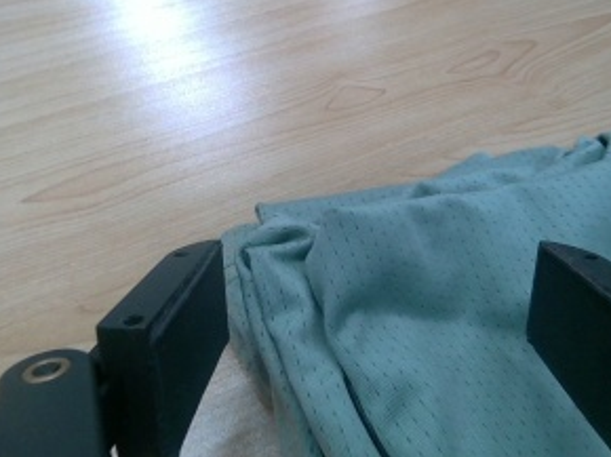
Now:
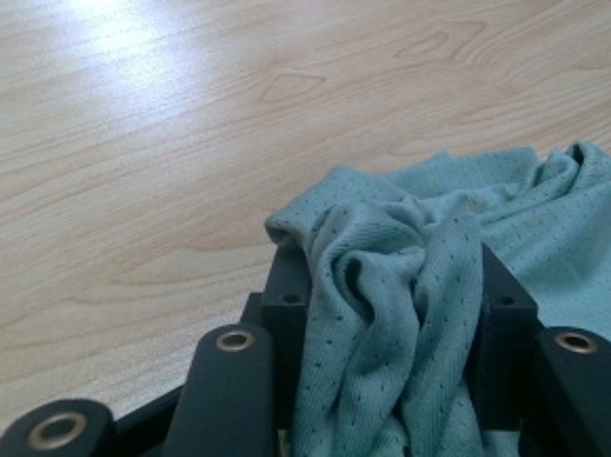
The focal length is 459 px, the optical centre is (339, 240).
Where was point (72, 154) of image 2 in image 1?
[164, 151]
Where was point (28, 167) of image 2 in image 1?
[127, 161]
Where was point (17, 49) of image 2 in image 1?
[117, 62]
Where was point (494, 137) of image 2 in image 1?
[544, 146]
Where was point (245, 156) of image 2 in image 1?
[313, 157]
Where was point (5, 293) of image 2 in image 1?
[110, 264]
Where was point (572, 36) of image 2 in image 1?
out of view
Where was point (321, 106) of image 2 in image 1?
[381, 114]
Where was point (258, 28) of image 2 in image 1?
[324, 45]
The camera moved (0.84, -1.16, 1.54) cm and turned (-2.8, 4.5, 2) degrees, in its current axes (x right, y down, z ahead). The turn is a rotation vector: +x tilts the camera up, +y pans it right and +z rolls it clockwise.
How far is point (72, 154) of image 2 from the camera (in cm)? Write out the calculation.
In image 1: (164, 151)
Lens distortion: small
Without the rotation = (164, 151) rotated by (2.8, -4.5, -2) degrees = (116, 131)
Parallax in x = 116 - 72 = 44 px
Pixels from centre = 116 - 339 = -223 px
Depth = (focal length * move right - pixels from centre * move ahead) / parallax = (459 * 0.84 - (-223) * 1.54) / 44 = (385.56 - (-343.42)) / 44 = 728.98 / 44 = 16.6 cm
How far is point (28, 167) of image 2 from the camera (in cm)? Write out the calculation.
In image 1: (127, 161)
Lens distortion: small
Without the rotation = (127, 161) rotated by (2.8, -4.5, -2) degrees = (76, 142)
Parallax in x = 76 - 28 = 48 px
Pixels from centre = 76 - 339 = -263 px
Depth = (focal length * move right - pixels from centre * move ahead) / parallax = (459 * 0.84 - (-263) * 1.54) / 48 = (385.56 - (-405.02)) / 48 = 790.58 / 48 = 16.5 cm
